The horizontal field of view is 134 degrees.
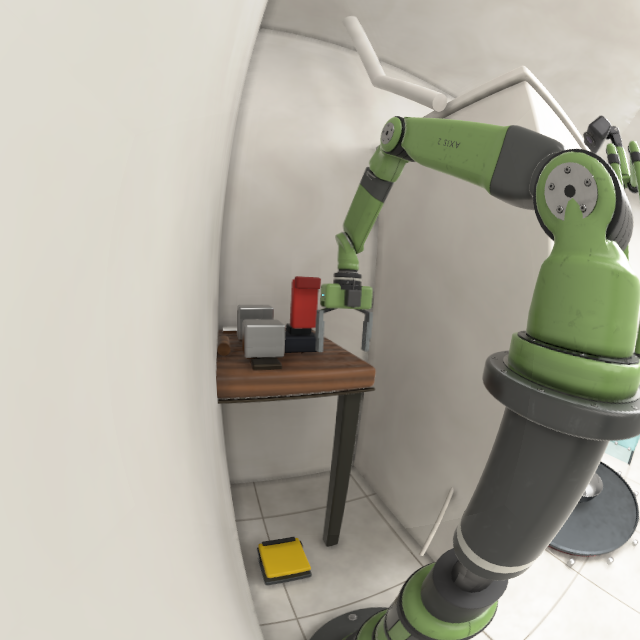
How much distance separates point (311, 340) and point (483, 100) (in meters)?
0.931

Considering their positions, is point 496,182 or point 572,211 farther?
point 496,182

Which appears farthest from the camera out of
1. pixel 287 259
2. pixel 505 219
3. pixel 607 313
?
pixel 287 259

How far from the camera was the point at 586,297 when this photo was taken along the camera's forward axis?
11.8 centimetres

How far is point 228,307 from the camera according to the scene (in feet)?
3.320

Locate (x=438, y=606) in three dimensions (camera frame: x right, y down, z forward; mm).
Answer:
(145, 351, 177)

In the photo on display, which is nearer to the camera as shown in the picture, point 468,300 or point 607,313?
point 607,313

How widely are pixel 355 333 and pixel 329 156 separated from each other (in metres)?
0.800

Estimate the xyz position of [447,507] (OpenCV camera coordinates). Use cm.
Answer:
(43.2, 63.6, 70.5)

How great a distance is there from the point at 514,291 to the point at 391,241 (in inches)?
23.76

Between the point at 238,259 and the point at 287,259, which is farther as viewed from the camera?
the point at 287,259

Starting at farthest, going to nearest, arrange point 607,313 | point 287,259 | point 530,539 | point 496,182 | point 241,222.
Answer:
1. point 287,259
2. point 241,222
3. point 496,182
4. point 530,539
5. point 607,313

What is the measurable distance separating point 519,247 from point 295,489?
132.8cm

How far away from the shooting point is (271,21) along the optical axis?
738 mm

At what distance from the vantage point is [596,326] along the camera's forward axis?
11.2cm

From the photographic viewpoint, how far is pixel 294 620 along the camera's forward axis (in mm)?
473

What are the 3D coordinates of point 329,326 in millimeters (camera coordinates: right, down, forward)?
(41, 28, 1172)

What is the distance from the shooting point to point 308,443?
123.9 centimetres

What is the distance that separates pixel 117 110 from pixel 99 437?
0.038 m

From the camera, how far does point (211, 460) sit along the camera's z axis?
192mm

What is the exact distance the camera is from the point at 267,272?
1042 mm

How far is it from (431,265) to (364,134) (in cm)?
74.2

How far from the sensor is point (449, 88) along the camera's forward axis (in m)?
1.139
